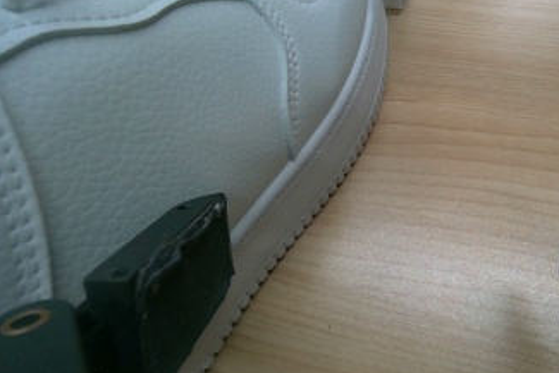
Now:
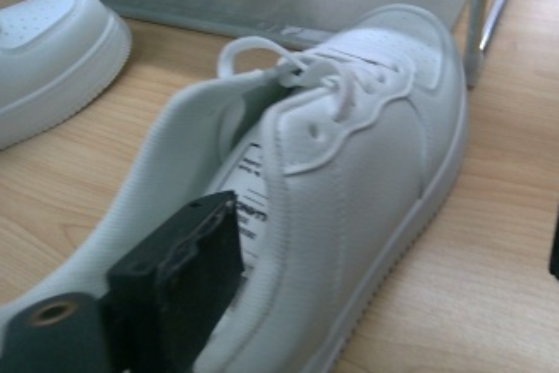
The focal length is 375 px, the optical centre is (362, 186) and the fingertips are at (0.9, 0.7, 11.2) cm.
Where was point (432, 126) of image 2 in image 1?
[300, 43]
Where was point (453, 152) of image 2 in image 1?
[351, 88]
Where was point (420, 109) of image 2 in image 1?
[275, 17]
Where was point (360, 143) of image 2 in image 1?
[95, 56]
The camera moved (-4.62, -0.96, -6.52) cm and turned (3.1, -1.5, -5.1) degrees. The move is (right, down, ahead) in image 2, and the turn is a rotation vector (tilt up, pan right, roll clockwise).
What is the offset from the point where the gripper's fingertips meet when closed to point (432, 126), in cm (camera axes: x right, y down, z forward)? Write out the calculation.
Same point in image 1: (300, 43)
Lens distortion: small
Without the rotation = (300, 43) rotated by (-3.1, 1.5, 5.1) degrees = (323, 62)
Parallax in x = 323 - 432 = -109 px
Pixels from centre = 323 - 362 = -39 px
Depth = (focal length * move right - pixels from centre * move ahead) / parallax = (375 * (-4.62) - (-39) * (-6.52)) / (-109) = (-1732.5 - 254.28) / (-109) = -1986.78 / (-109) = 18.2 cm
Right of the camera = (x - centre x) * depth / focal length = (432 - 362) * 18.2 / 375 = 3.4 cm
Down from the camera = (y - centre y) * depth / focal length = (126 - 186) * 18.2 / 375 = -2.9 cm
From the fingertips = (right, down, depth) - fingertips = (3.4, -2.9, 18.2) - (0.9, 0.7, 11.2) = (2.5, -3.6, 7.0) cm
Between the fingers? no
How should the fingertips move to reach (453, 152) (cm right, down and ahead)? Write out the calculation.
Same point in image 1: (351, 88)
Lens distortion: small
Without the rotation = (351, 88) rotated by (-3.1, 1.5, 5.1) degrees = (369, 109)
Parallax in x = 369 - 453 = -84 px
Pixels from centre = 369 - 362 = 7 px
Depth = (focal length * move right - pixels from centre * move ahead) / parallax = (375 * (-4.62) - 7 * (-6.52)) / (-84) = (-1732.5 - (-45.64)) / (-84) = -1686.86 / (-84) = 20.1 cm
Right of the camera = (x - centre x) * depth / focal length = (453 - 362) * 20.1 / 375 = 4.9 cm
Down from the camera = (y - centre y) * depth / focal length = (152 - 186) * 20.1 / 375 = -1.8 cm
From the fingertips = (right, down, depth) - fingertips = (4.9, -1.8, 20.1) - (0.9, 0.7, 11.2) = (4.0, -2.5, 8.9) cm
Between the fingers? no
